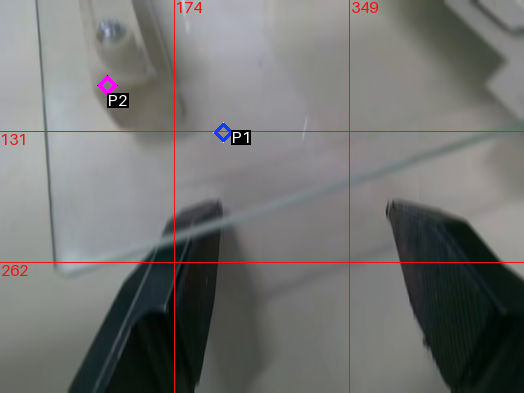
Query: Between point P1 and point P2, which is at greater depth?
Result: Point P1
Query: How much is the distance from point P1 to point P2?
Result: 0.041 m
